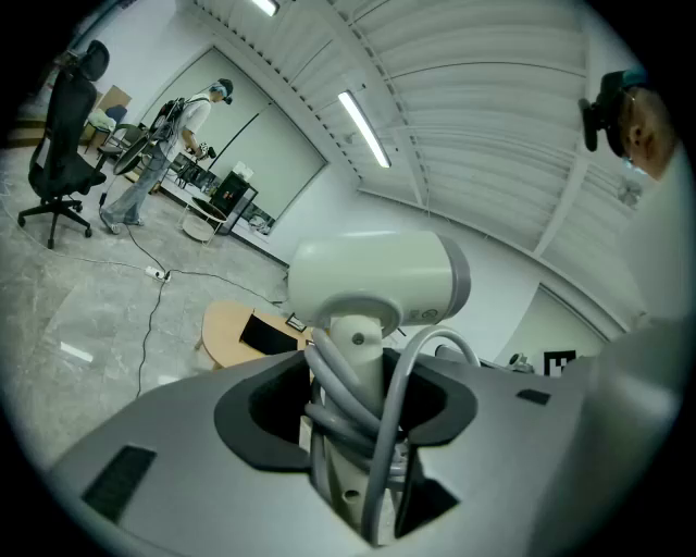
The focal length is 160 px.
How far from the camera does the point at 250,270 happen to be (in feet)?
7.771

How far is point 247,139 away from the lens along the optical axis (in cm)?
220.0

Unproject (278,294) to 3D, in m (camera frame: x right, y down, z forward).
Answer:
(-1.047, 0.338, 2.429)

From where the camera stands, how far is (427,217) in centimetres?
259.8

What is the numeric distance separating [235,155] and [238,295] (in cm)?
257.6

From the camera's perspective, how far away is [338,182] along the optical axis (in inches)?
138.96

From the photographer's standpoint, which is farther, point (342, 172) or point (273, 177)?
point (342, 172)

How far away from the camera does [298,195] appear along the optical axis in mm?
3301

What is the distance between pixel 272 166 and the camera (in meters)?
2.718

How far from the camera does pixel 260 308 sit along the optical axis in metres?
1.773

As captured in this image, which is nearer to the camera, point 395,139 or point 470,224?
point 395,139

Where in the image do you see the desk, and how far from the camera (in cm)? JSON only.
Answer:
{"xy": [223, 331], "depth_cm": 64.2}

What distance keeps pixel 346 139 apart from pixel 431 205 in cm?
172.1

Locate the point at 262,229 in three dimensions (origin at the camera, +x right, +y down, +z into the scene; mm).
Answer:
(-1760, -922, 3173)

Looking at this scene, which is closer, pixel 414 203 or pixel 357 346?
pixel 357 346

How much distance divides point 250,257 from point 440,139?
11.280ft

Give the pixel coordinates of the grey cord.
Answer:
(344, 396)

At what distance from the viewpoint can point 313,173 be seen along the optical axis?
326.0 cm

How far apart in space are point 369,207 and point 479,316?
115.54 inches

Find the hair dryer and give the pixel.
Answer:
(375, 277)
